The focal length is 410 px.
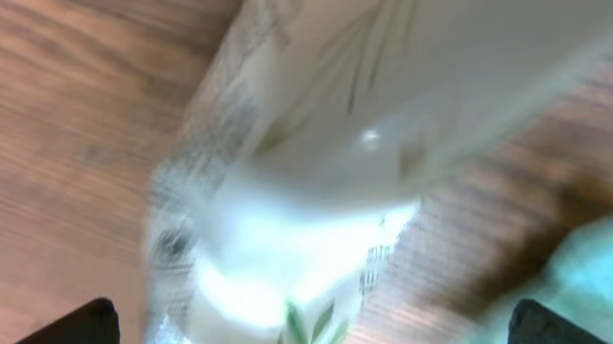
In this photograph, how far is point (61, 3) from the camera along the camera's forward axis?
0.11m

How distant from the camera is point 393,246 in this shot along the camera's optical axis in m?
0.12

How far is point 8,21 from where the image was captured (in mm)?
113

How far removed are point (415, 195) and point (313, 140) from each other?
33mm

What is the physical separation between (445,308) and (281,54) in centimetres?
9.4

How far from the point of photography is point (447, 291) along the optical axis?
0.413ft

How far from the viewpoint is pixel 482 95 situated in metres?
0.09

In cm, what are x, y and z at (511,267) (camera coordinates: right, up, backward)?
(5.9, -2.8, -11.6)

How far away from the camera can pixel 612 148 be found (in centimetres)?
9.2

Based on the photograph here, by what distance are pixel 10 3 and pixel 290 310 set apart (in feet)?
0.36

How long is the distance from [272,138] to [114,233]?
0.282 ft

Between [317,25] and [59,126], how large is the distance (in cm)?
9.1

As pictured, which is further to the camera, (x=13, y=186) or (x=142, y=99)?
(x=13, y=186)

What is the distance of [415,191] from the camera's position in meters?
0.11

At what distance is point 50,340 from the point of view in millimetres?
71

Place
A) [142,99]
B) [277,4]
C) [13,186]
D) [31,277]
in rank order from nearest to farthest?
[277,4] < [142,99] < [13,186] < [31,277]

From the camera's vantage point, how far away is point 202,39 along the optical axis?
0.10m

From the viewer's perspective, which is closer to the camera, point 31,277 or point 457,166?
point 457,166

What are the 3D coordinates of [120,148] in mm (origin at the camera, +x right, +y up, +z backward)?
(-58, 7, -127)

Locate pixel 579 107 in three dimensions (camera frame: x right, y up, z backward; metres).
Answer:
(0.061, 0.014, -0.090)

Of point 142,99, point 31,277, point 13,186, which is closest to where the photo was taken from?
point 142,99
